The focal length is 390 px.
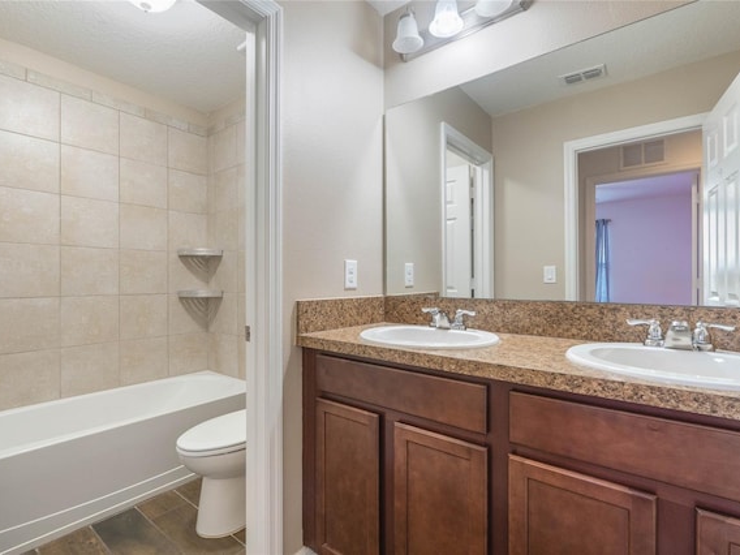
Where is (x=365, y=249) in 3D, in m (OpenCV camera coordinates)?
(-0.02, -0.13, 1.79)

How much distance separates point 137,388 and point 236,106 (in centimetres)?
202

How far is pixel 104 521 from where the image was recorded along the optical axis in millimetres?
1785

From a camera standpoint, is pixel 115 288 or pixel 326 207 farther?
pixel 115 288

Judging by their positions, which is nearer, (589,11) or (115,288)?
(589,11)

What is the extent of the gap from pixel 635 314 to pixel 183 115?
297cm

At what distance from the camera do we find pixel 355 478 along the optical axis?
1326 mm

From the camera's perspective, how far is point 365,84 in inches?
71.9

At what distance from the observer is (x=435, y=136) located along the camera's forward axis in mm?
1828

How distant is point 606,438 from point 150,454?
2.08m

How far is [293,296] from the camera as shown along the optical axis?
1.47 m

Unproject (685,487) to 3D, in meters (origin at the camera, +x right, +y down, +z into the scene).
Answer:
(0.63, 0.42, 0.80)

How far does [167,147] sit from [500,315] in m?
2.47

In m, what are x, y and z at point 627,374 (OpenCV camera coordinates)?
(0.57, 0.21, 0.88)

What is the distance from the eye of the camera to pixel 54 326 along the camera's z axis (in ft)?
7.26

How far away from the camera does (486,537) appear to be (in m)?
1.05

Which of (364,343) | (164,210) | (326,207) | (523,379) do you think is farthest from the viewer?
(164,210)

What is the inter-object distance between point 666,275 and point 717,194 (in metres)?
0.28

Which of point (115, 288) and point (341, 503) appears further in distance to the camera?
point (115, 288)

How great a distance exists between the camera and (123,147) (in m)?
2.49

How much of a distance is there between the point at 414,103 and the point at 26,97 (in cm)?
209

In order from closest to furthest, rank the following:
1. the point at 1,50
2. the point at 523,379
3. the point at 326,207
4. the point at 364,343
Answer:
1. the point at 523,379
2. the point at 364,343
3. the point at 326,207
4. the point at 1,50

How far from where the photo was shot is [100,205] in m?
2.40
